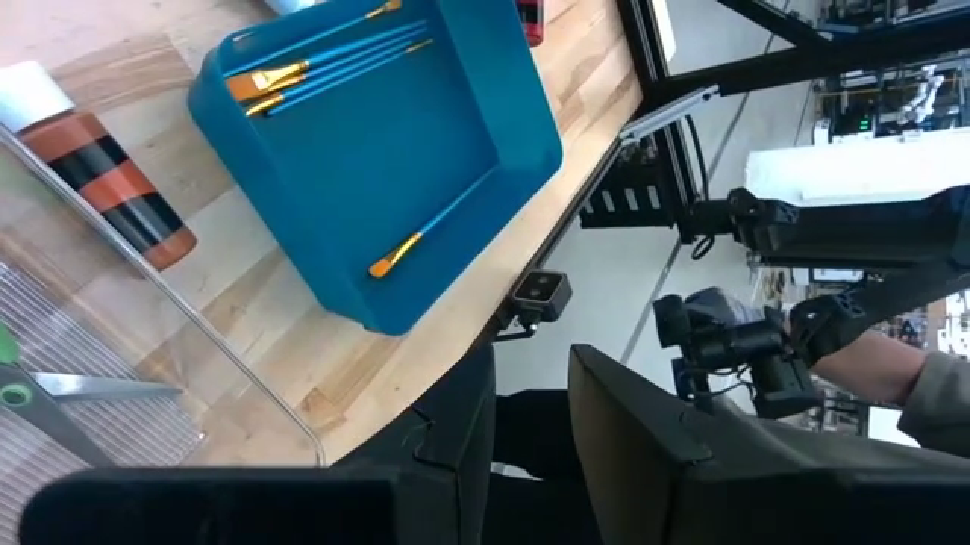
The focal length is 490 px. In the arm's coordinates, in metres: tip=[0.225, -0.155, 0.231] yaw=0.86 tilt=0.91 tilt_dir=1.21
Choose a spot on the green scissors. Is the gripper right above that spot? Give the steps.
Green scissors: at (35, 392)
Where the gripper would land: (163, 292)
Error right in the image ≈ -0.054 m
Error up in the image ≈ -0.043 m
Image right, in the arm's axes = (cos(yaw), sin(yaw)) = (cos(0.86), sin(0.86)) = (0.652, 0.758)
Image up, in the arm's axes = (-sin(yaw), cos(yaw)) = (-0.758, 0.652)
Move = error right * image right + error up * image up = -0.054 * (0.652, 0.758) + (-0.043) * (-0.758, 0.652) = (-0.003, -0.069) m
Goal = tip + move = (0.225, -0.155) + (-0.003, -0.069) = (0.222, -0.224) m
Length of the move = sqrt((-0.003)^2 + (-0.069)^2) = 0.069 m
Lined up (within 0.02 m)? 0.069 >= 0.02, so no
